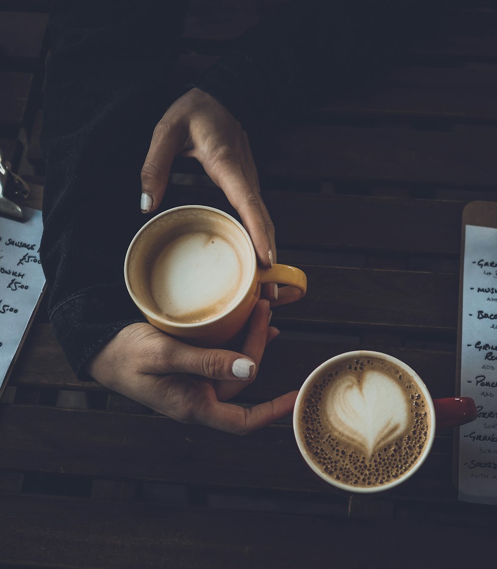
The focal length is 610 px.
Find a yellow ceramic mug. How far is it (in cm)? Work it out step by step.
Pixel: (201, 275)
Edges: (126, 256), (300, 297)
Span in the image = sqrt((300 - 126)**2 + (297 - 256)**2) = 179 px
Actual span ~ 12.3 cm
Distance from the camera = focal length * actual span / span in the image = 610 * 12.3 / 179 = 41.9 cm
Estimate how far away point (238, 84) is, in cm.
50.5
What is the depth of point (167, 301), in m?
0.416
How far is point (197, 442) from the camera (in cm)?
46.8
